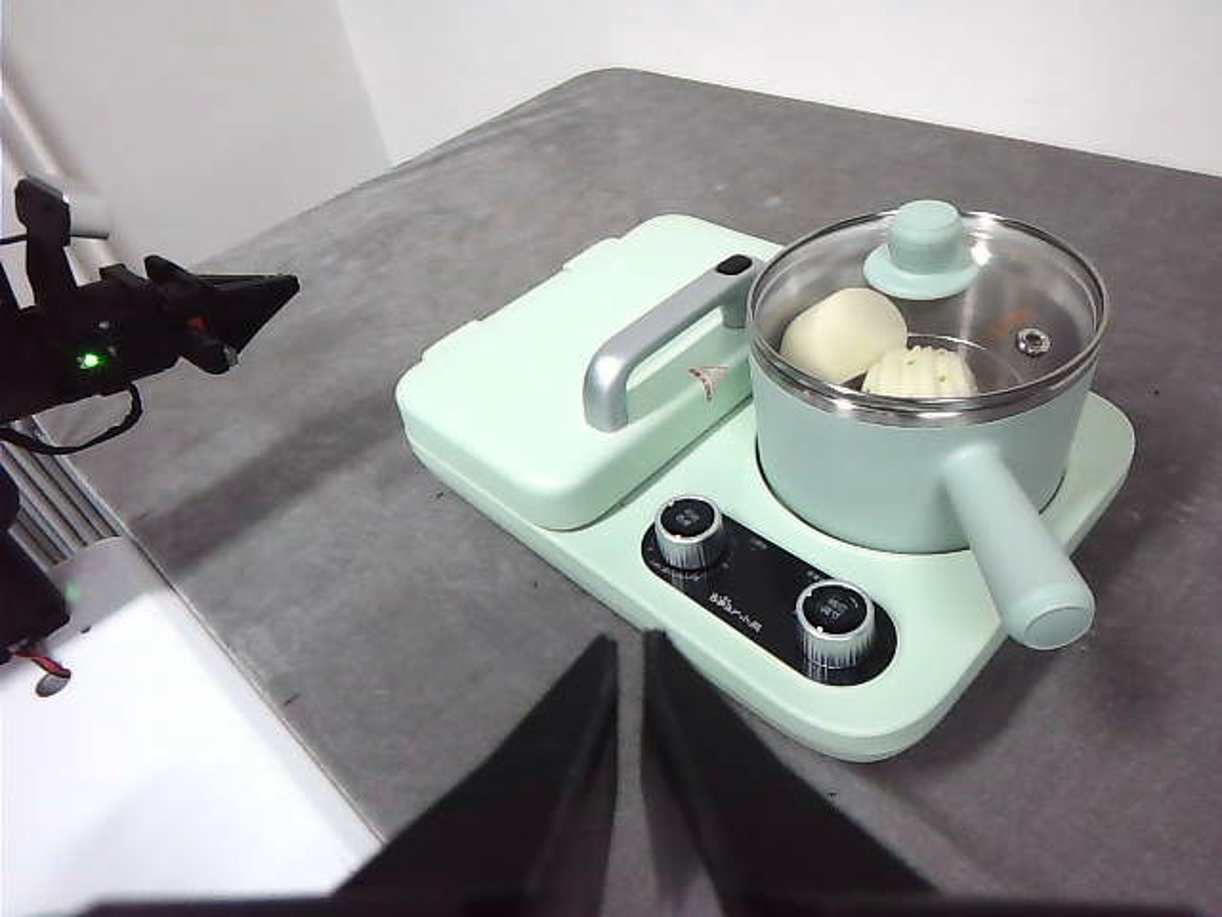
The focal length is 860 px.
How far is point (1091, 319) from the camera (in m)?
0.37
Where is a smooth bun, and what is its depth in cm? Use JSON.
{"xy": [844, 333], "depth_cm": 42.8}
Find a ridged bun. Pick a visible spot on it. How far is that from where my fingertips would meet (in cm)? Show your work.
Where the fingertips would meet: at (633, 663), depth ≈ 12.3 cm
Ridged bun: at (917, 369), depth ≈ 40.3 cm
Forward = object depth − fingertip depth = 40.3 − 12.3 = 28.0 cm
Right of the fingertips ≈ 13.5 cm
Down from the fingertips ≈ -7.0 cm
Total distance = √(forward² + right² + down²) = √(28.0² + 13.5² + (-7.0)²) = 31.9 cm
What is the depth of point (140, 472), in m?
0.63
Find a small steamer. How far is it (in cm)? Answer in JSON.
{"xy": [896, 449], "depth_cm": 36.1}
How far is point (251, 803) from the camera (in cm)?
42.3
